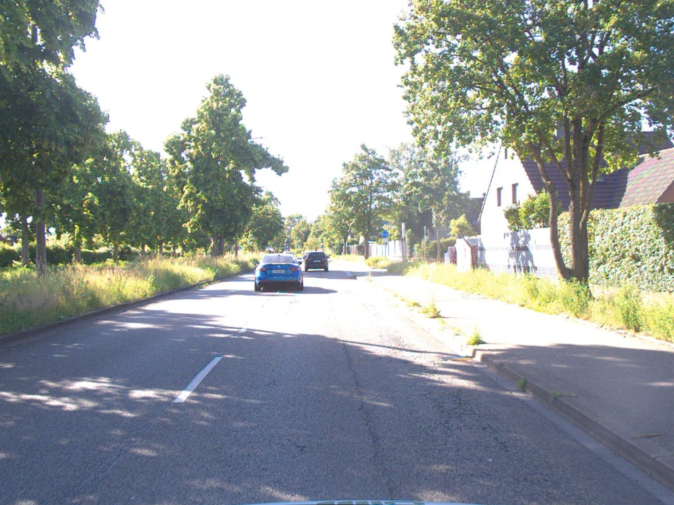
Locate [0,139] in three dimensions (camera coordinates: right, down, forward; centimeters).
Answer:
(-647, -208, 1305)

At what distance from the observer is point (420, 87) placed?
52.7 ft

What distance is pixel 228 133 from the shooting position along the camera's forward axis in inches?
1866

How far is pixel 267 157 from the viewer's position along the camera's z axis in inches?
1995

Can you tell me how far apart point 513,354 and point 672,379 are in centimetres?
258

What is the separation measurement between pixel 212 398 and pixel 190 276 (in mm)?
23462

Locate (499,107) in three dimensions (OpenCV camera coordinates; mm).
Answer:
(3888, -3302, 16234)

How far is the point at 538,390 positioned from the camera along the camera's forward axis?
24.2ft

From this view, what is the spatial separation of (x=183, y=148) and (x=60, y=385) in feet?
137

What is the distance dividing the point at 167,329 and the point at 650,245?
40.0ft

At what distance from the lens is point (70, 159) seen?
50.0 feet

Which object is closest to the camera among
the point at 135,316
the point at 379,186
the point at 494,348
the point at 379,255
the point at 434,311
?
the point at 494,348

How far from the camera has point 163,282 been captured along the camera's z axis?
2386cm

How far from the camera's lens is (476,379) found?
27.3ft

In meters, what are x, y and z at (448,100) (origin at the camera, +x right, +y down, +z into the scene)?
(2.54, -3.31, 15.50)

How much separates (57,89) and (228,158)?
4186cm

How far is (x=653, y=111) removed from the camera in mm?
16360

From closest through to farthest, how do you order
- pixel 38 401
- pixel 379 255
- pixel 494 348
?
pixel 38 401 → pixel 494 348 → pixel 379 255

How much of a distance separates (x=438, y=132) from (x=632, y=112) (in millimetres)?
4923

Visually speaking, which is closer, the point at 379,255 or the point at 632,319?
the point at 632,319

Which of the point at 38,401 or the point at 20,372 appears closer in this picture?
the point at 38,401

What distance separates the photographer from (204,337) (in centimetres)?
1220
